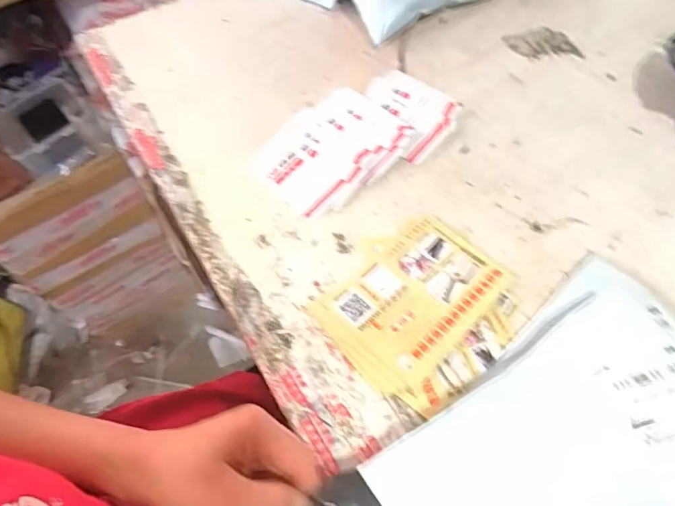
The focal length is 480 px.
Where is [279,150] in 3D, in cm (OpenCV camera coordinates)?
(-6.1, -10.9, 51.3)

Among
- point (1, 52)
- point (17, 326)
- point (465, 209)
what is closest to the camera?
point (465, 209)

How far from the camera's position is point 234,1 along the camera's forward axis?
636 mm

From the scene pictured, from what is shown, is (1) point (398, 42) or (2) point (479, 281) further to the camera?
(1) point (398, 42)

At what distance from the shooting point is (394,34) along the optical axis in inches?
23.65

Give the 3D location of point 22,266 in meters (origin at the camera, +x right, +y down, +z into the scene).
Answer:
(-0.591, 0.026, 0.898)

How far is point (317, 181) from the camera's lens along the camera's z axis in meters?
0.494

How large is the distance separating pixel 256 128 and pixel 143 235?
0.560m

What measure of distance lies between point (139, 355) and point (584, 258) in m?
1.083

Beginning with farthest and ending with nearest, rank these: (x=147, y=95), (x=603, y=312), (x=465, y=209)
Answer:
(x=147, y=95) → (x=465, y=209) → (x=603, y=312)

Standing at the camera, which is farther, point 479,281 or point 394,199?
point 394,199

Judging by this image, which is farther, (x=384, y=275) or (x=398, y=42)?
(x=398, y=42)

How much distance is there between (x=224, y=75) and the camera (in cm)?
58.5

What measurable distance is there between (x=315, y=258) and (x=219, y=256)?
9.2 cm

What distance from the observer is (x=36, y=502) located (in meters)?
0.234

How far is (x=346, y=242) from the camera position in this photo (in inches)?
18.16

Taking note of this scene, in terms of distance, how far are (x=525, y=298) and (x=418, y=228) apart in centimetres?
11.4

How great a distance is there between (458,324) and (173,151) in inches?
13.63

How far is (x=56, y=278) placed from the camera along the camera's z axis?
0.961 meters

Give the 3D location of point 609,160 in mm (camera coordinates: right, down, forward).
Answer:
(279, -94, 501)

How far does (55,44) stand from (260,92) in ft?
1.764

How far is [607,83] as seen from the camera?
0.562 metres

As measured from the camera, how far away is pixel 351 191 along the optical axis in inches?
19.14
